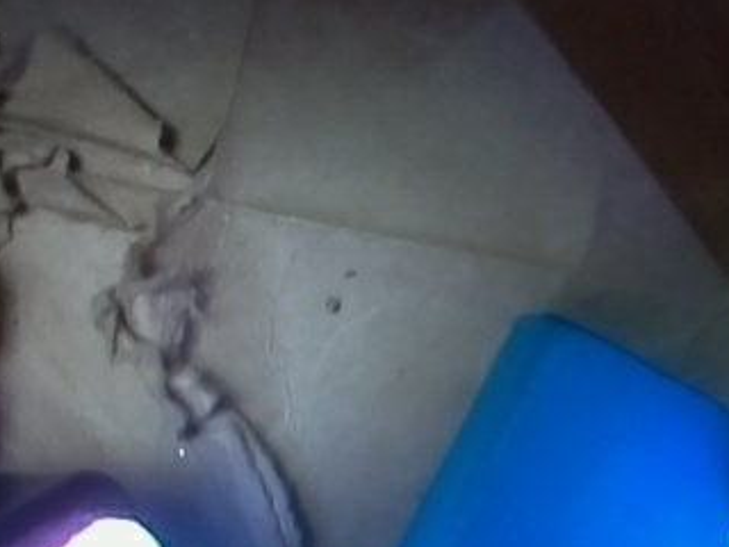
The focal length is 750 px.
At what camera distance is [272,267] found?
8.8 cm

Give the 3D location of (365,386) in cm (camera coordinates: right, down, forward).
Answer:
(0.0, 1.3, 8.7)

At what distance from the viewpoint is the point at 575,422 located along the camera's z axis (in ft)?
0.254

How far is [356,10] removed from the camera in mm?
91

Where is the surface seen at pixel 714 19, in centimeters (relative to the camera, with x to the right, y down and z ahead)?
(4.4, -3.2, 9.0)

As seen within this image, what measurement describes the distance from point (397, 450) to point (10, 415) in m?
0.044

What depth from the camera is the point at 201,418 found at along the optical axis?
87 millimetres

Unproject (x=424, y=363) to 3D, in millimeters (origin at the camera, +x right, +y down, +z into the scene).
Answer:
(7, 10, 88)

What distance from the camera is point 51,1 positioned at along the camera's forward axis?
0.302 feet

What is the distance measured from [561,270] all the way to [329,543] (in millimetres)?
42

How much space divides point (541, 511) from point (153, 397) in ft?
0.146

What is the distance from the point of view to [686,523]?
0.253 feet

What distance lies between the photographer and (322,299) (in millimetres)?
88

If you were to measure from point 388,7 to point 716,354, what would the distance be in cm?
5.8

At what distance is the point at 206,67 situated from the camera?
91mm

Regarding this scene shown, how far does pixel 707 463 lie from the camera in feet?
0.255

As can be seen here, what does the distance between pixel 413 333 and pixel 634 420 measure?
0.026 m
